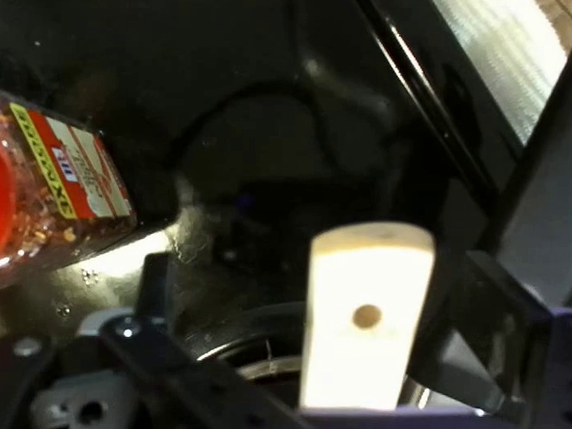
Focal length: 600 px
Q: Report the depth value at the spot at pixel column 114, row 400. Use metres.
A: 0.110
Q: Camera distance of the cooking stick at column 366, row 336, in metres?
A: 0.145
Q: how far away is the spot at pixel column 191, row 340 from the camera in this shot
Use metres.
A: 0.297
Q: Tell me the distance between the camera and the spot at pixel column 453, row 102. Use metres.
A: 0.285
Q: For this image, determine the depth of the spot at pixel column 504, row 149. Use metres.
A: 0.285
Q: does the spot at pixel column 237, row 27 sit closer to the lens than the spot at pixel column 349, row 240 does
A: No.
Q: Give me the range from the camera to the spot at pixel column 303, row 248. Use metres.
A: 0.294
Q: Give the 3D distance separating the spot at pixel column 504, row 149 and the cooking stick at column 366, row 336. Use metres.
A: 0.172
